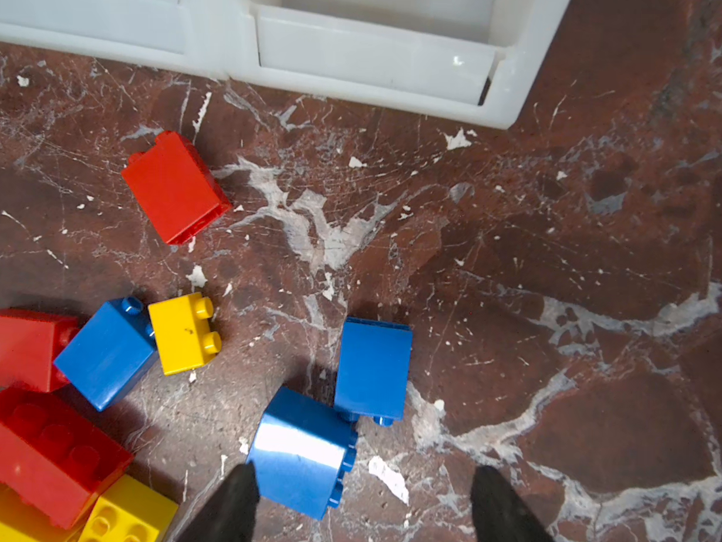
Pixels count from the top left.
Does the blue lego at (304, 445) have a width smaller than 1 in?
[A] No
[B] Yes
[A] No
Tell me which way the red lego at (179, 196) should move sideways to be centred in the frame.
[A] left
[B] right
[B] right
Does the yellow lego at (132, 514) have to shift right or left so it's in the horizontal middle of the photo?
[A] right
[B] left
[A] right
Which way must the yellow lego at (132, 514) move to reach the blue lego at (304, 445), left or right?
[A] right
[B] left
[A] right
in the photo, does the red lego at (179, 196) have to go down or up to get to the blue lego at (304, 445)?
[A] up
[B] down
[B] down
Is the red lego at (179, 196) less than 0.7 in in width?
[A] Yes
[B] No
[B] No
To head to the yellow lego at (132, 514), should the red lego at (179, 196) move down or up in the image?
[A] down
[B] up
[A] down
